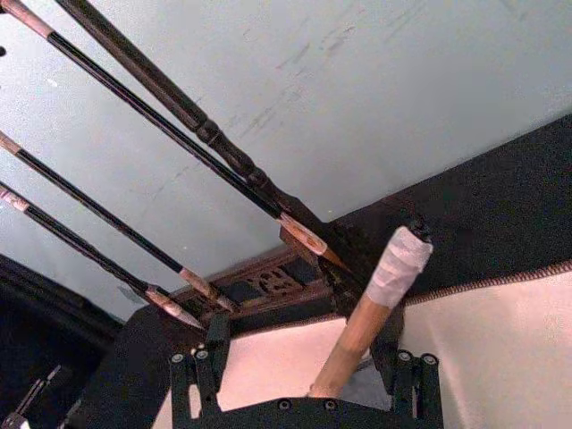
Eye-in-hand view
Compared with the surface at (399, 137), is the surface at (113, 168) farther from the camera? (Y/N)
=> Y
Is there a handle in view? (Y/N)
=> Y
